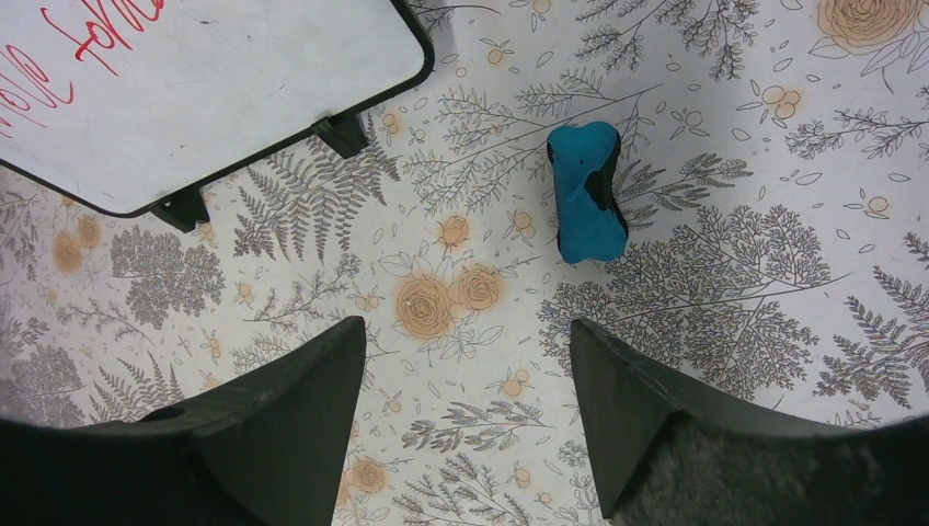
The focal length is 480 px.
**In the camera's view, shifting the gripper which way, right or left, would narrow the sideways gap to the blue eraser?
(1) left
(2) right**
(2) right

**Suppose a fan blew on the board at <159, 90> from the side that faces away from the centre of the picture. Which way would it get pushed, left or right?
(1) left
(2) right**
(2) right

